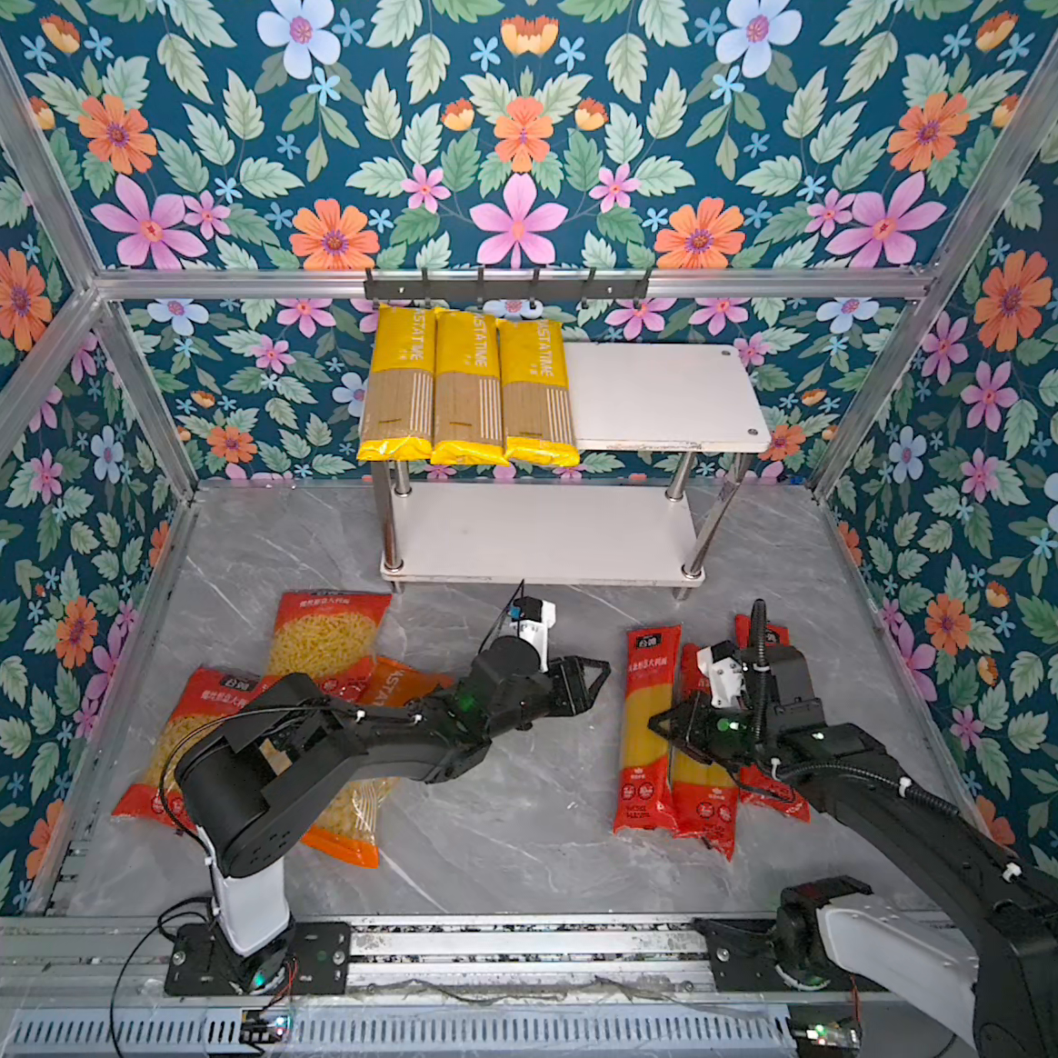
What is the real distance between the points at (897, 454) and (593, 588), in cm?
52.6
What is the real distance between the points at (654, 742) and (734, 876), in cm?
18.1
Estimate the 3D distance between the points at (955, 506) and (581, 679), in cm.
61.1
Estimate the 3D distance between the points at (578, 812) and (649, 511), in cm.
50.9
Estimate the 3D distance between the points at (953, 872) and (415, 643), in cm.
70.8
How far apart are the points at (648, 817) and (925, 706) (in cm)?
52.3
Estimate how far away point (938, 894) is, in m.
0.497
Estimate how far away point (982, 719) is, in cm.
90.6
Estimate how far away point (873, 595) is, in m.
1.131
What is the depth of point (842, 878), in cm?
68.9
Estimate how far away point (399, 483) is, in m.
1.113
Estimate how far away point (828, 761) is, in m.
0.602
